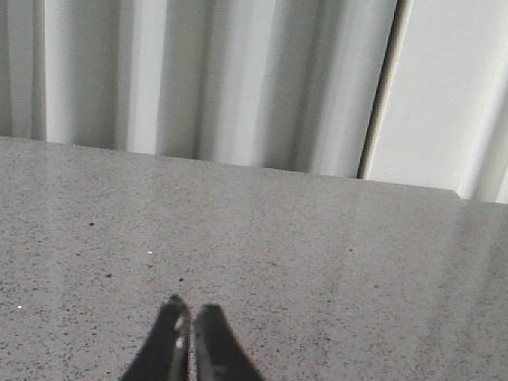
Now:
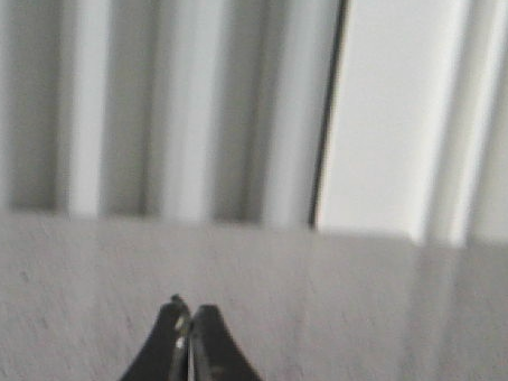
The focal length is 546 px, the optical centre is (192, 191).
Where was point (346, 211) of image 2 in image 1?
[396, 164]
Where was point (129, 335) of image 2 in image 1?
[180, 292]
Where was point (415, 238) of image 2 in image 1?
[461, 190]
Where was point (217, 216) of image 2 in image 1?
[268, 165]
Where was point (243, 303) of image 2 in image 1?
[284, 264]
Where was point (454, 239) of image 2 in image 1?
[502, 196]
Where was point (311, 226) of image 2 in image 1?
[358, 181]
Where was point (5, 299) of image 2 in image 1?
[74, 246]
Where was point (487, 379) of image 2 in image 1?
[499, 361]
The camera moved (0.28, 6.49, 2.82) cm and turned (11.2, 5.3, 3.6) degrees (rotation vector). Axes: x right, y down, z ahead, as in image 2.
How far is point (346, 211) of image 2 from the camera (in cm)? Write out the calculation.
In image 1: (396, 164)
Lens distortion: small
With the camera's turn undone = (396, 164) rotated by (-11.2, -5.3, -3.6) degrees = (343, 260)
Disparity in y = 260 − 211 = 49 px
Pixels from centre = 260 − 191 = 69 px
Depth = (focal length × move down − pixels from centre × move ahead) / disparity = (546 × 6.49 − 69 × 2.82) / 49 = (3543.54 − 194.58) / 49 = 3348.96 / 49 = 68.3 cm
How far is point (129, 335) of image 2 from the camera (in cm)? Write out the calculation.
In image 1: (180, 292)
Lens distortion: small
With the camera's turn undone = (180, 292) rotated by (-11.2, -5.3, -3.6) degrees = (137, 411)
Disparity in y = 411 − 335 = 76 px
Pixels from centre = 411 − 191 = 220 px
Depth = (focal length × move down − pixels from centre × move ahead) / disparity = (546 × 6.49 − 220 × 2.82) / 76 = (3543.54 − 620.4) / 76 = 2923.14 / 76 = 38.5 cm
